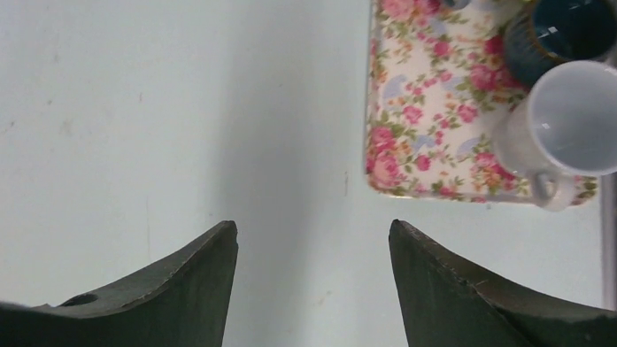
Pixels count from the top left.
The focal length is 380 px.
### Does dragging the dark blue mug at 566,27 leftward take it away from the middle of the image? Return JSON.
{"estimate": "no"}

### To set a sponge in the opposite half of the image from the flowered tray at 445,91, should the robot put it in the left or right half? Return JSON.
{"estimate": "left"}

